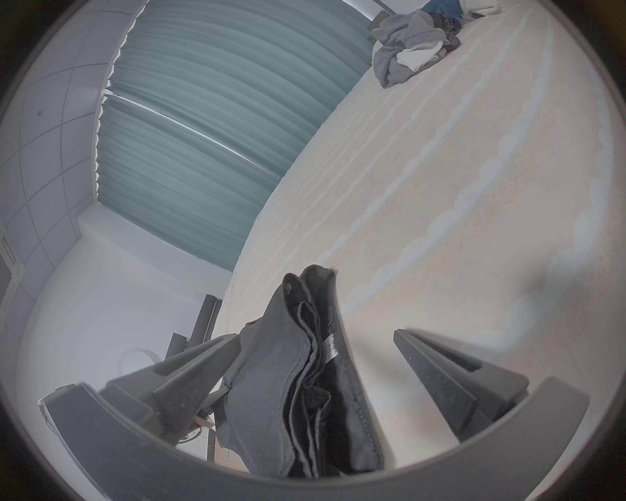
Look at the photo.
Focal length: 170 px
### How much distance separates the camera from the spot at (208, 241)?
About 202.0cm

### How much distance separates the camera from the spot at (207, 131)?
About 119.7cm

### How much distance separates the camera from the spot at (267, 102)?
About 110.4cm

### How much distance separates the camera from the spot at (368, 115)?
About 31.1cm

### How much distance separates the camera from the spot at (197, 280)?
About 201.3cm

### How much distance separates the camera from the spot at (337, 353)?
About 11.8cm

